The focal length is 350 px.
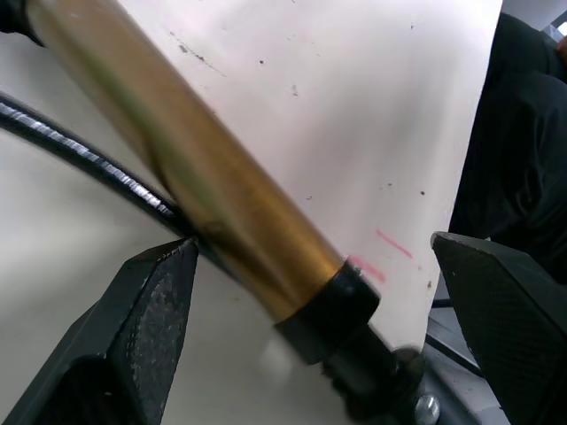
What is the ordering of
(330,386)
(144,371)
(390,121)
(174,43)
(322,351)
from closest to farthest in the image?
(144,371) < (322,351) < (330,386) < (174,43) < (390,121)

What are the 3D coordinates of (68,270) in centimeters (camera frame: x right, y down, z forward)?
(-6.3, 1.7, 9.9)

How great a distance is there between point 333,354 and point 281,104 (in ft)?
0.390

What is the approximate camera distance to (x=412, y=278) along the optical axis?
15.6 cm

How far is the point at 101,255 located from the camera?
4.04 inches

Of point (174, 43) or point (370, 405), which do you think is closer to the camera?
point (370, 405)

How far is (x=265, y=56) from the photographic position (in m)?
0.173

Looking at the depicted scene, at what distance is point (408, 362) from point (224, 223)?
0.197ft

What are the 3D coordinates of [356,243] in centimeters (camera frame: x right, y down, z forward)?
(3.0, 1.3, 15.1)

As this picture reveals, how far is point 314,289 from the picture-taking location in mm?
82

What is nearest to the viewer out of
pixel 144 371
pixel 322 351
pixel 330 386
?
pixel 144 371

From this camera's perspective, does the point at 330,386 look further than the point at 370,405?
Yes

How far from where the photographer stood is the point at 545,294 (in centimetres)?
6.1

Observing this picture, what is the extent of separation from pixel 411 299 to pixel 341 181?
61mm

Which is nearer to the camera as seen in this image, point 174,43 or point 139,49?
point 139,49

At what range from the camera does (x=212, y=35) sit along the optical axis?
162 millimetres

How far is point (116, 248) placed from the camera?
10.4cm

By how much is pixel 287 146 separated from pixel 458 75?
17.1 cm

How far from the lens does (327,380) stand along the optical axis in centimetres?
11.2

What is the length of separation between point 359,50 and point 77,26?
16.4 cm

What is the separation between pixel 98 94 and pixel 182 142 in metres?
0.027

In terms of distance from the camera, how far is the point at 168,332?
2.91 inches

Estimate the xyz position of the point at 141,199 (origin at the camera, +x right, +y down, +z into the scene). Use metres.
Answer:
(-0.038, -0.003, 0.091)
